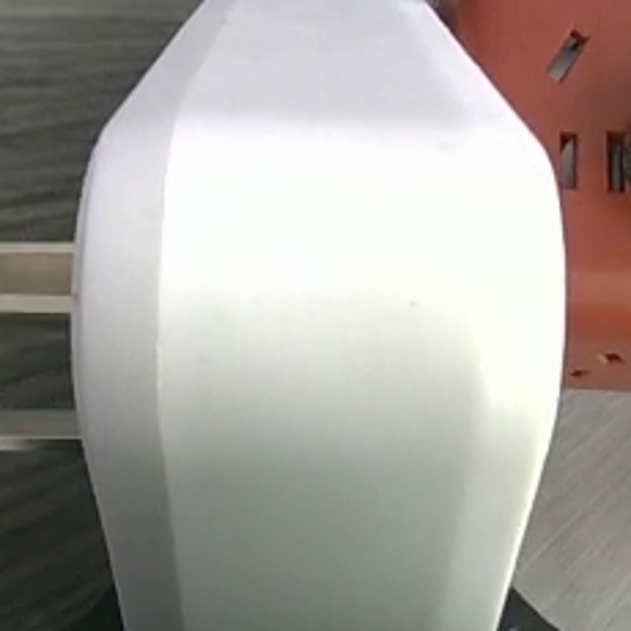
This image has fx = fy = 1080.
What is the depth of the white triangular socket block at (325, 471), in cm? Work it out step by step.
Real size ≈ 3.1 cm
Endpoints: (91, 471), (539, 471)
Size in the image = 539 − 91 = 448 px
Depth = focal length × real size / size in the image = 1080 × 3.1 / 448 = 7.5 cm
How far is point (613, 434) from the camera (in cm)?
32.5
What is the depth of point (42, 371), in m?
0.150
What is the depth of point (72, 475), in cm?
15.4
